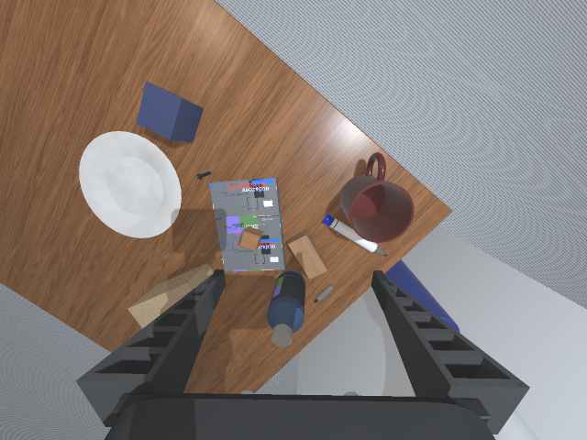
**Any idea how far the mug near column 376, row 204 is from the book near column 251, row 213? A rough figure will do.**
Approx. 22 centimetres.

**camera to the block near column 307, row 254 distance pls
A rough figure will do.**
Approx. 40 centimetres.

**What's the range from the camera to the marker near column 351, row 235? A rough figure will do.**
Approx. 40 centimetres.

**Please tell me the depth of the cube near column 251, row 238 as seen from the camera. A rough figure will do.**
Approx. 38 centimetres.

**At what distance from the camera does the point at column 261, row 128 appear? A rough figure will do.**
Approx. 38 centimetres.

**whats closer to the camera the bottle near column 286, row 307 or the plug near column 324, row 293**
The bottle.

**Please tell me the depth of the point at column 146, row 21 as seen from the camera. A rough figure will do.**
Approx. 35 centimetres.

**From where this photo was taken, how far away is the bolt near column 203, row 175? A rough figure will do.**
Approx. 40 centimetres.

